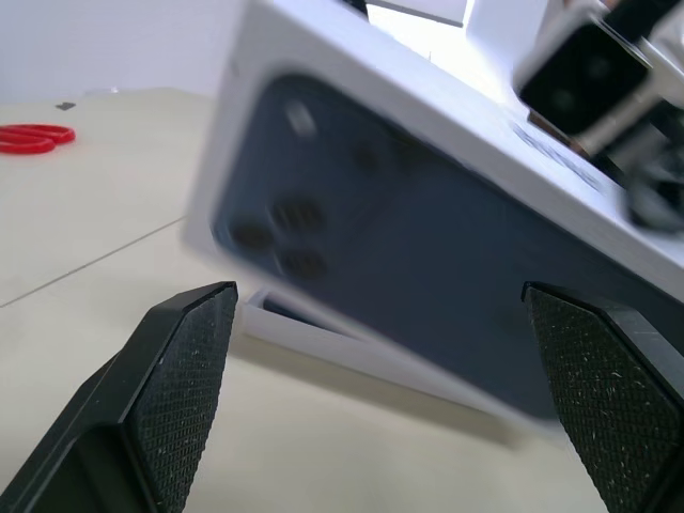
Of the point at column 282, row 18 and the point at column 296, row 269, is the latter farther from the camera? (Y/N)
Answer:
Y
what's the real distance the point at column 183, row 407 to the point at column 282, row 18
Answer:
3 inches
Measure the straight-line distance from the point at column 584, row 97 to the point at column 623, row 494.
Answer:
7 inches
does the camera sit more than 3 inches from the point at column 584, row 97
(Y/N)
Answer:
Y
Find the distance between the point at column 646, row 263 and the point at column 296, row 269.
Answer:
4 inches
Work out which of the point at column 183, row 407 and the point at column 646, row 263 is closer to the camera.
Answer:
The point at column 183, row 407
